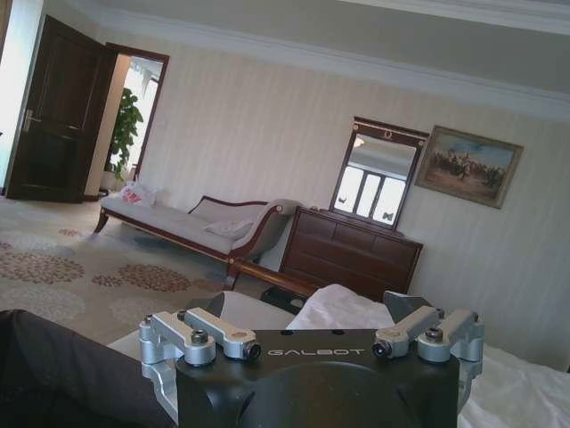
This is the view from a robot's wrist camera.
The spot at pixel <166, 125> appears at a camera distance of 4028 mm.
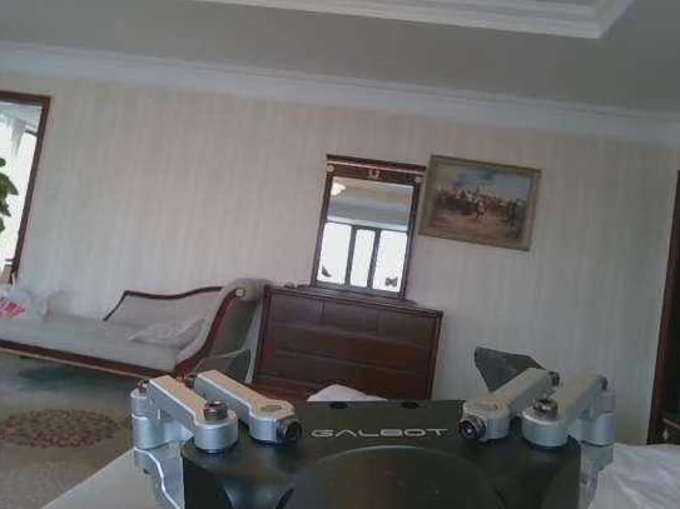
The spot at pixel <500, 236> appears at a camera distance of 3585 mm.
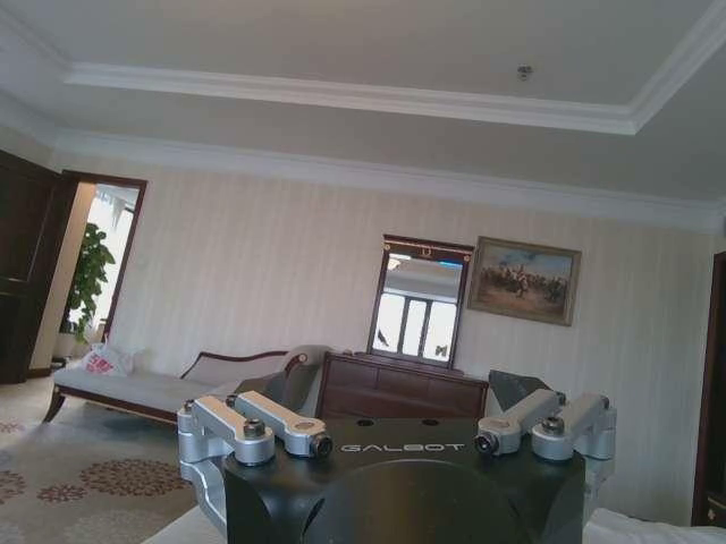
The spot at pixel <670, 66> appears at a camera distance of 2170 mm.
